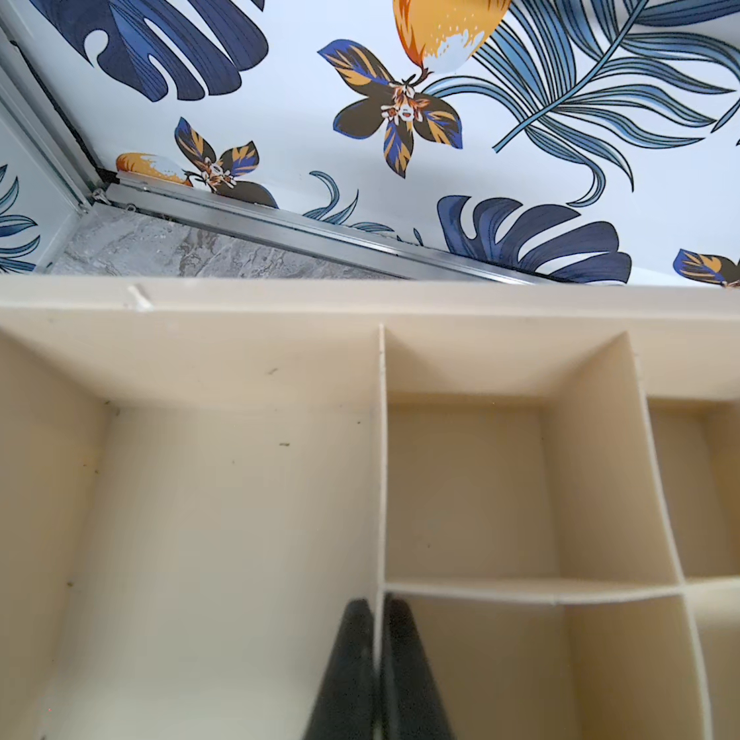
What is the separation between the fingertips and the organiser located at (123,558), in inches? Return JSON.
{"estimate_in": 3.5}
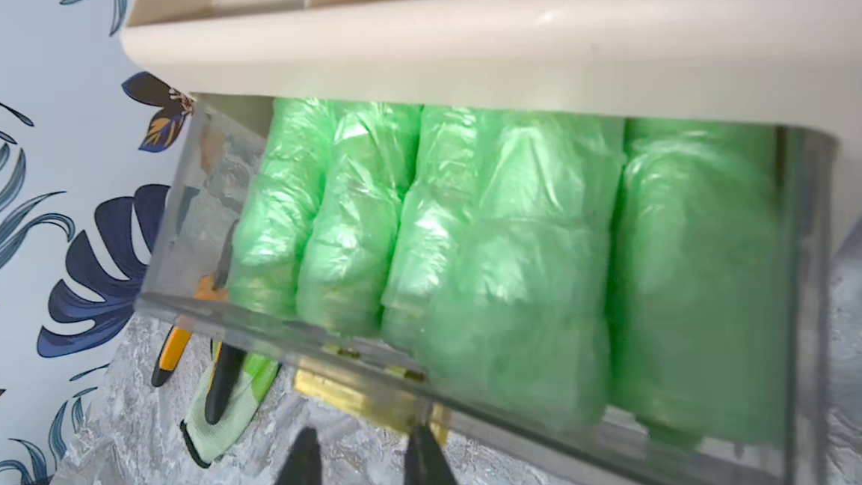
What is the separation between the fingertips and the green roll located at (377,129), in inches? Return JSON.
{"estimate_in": 3.1}
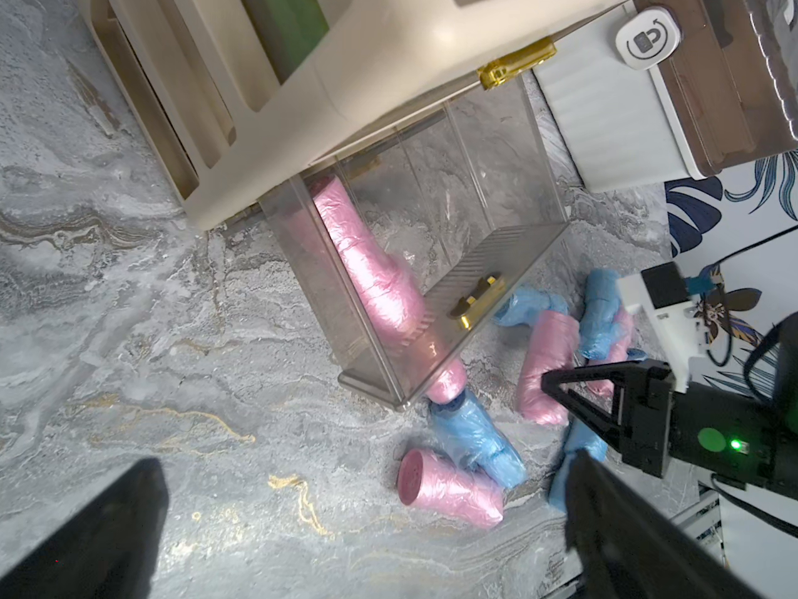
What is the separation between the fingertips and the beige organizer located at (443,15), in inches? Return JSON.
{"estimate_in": 3.8}
